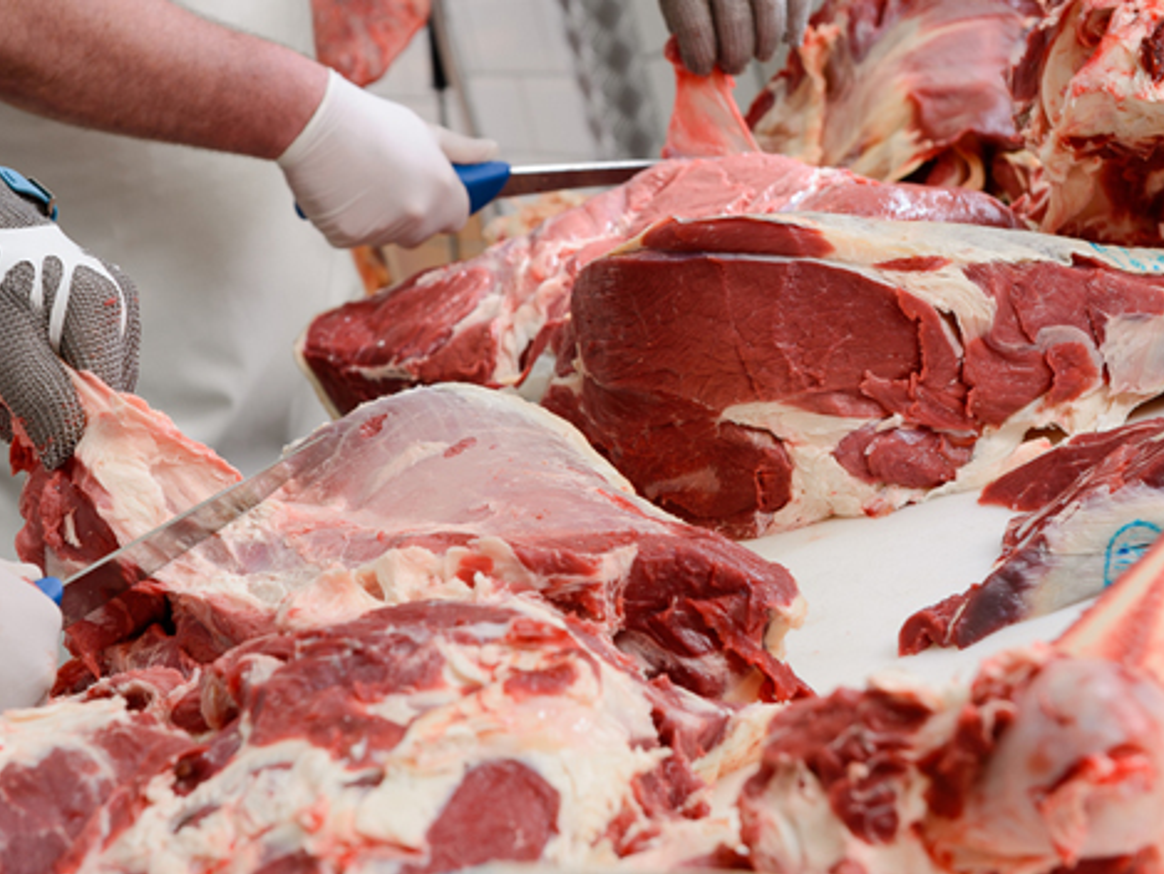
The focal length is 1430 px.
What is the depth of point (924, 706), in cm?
38.7
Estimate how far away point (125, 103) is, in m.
0.929
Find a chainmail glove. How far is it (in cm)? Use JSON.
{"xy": [31, 324], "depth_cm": 74.4}
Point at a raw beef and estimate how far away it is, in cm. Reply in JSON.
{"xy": [415, 542], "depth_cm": 60.4}
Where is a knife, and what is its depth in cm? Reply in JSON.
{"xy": [115, 572], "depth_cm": 62.0}
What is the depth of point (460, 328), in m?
0.944
